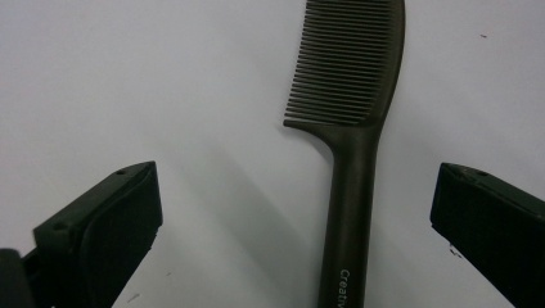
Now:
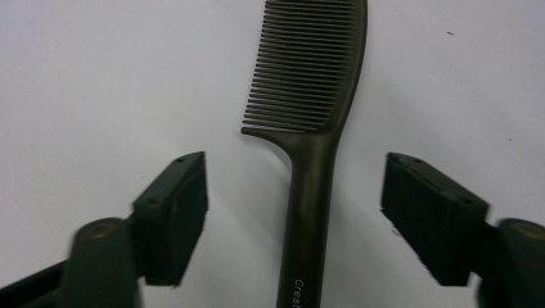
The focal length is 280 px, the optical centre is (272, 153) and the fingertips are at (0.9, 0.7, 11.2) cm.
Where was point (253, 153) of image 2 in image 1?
[293, 146]
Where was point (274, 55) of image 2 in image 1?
[315, 53]
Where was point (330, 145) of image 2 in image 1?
[373, 138]
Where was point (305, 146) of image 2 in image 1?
[347, 139]
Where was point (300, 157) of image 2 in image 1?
[341, 149]
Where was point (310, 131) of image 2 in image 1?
[352, 125]
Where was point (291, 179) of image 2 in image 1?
[332, 171]
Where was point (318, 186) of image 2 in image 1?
[361, 178]
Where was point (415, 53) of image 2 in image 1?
[451, 53]
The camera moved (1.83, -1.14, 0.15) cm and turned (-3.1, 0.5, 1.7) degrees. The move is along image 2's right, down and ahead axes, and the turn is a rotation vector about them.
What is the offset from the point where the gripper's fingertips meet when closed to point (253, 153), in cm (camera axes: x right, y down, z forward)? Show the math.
Same point in image 1: (293, 146)
Lens distortion: small
Without the rotation = (293, 146) rotated by (3.1, -0.5, -1.7) degrees = (290, 130)
Shift in x = 290 - 253 = 37 px
Pixels from centre = 290 - 272 = 18 px
Depth = (focal length · move right - pixels from centre · move ahead) / shift = (280 · 1.83 - 18 · 0.15) / 37 = (512.4 - 2.7) / 37 = 509.7 / 37 = 13.8 cm
Right of the camera = (x - centre x) · depth / focal length = (253 - 272) · 13.8 / 280 = -0.9 cm
Down from the camera = (y - centre y) · depth / focal length = (153 - 153) · 13.8 / 280 = 0.0 cm
From the fingertips = (right, down, depth) - fingertips = (-0.9, 0.0, 13.8) - (0.9, 0.7, 11.2) = (-1.8, -0.7, 2.6) cm
Between the fingers? no
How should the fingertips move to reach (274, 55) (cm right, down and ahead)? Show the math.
Same point in image 1: (315, 53)
Lens distortion: small
Without the rotation = (315, 53) rotated by (3.1, -0.5, -1.7) degrees = (310, 34)
Shift in x = 310 - 274 = 36 px
Pixels from centre = 310 - 272 = 38 px
Depth = (focal length · move right - pixels from centre · move ahead) / shift = (280 · 1.83 - 38 · 0.15) / 36 = (512.4 - 5.7) / 36 = 506.7 / 36 = 14.1 cm
Right of the camera = (x - centre x) · depth / focal length = (274 - 272) · 14.1 / 280 = 0.1 cm
Down from the camera = (y - centre y) · depth / focal length = (55 - 153) · 14.1 / 280 = -4.9 cm
From the fingertips = (right, down, depth) - fingertips = (0.1, -4.9, 14.1) - (0.9, 0.7, 11.2) = (-0.8, -5.6, 2.9) cm
Between the fingers? no
